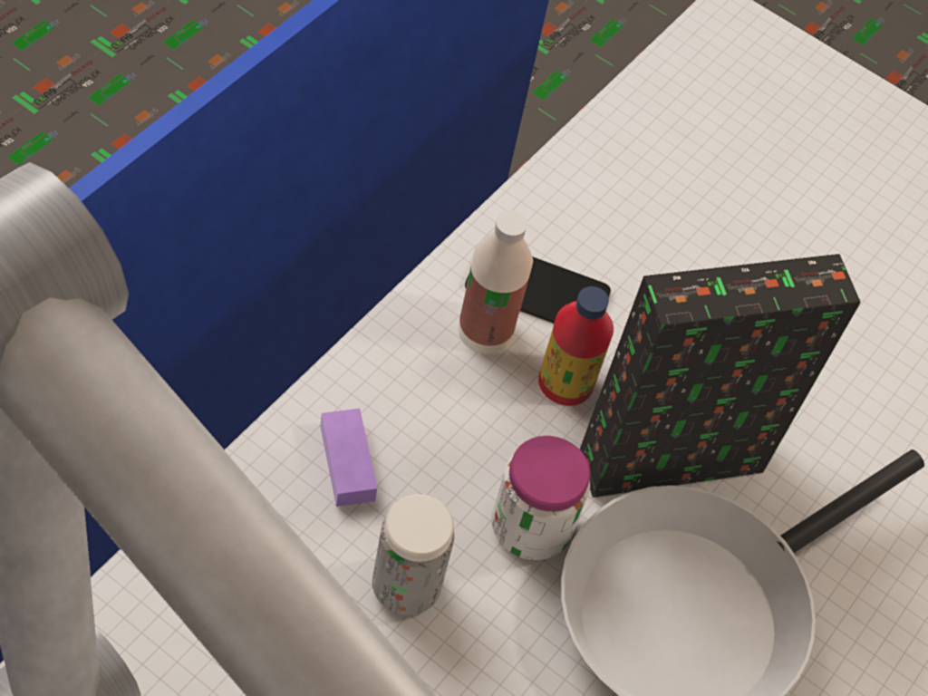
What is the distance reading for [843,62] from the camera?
6.391ft

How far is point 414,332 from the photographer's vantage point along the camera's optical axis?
5.379 ft

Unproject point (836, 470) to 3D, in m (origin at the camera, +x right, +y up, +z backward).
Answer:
(0.380, -0.126, -1.609)

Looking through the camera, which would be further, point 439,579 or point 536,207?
point 536,207

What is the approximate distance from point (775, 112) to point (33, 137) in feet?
5.025

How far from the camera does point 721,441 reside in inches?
59.65

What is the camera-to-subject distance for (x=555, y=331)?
1543mm

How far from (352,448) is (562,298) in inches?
11.93

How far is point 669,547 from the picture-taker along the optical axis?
1530mm

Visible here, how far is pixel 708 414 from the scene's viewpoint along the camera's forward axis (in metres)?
1.461

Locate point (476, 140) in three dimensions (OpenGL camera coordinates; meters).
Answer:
(0.018, 0.307, -2.326)

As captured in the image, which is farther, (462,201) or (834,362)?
(462,201)

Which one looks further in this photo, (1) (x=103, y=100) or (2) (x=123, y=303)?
(1) (x=103, y=100)

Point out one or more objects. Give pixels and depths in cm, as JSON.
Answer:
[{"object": "box", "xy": [714, 371], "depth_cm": 139.4}, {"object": "bottle", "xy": [496, 285], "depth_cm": 153.8}]

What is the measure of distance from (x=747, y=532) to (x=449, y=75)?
2.751ft

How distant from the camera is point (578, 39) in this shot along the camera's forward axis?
3198 millimetres

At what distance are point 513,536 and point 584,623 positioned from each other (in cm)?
10.5

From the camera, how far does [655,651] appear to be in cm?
146.7
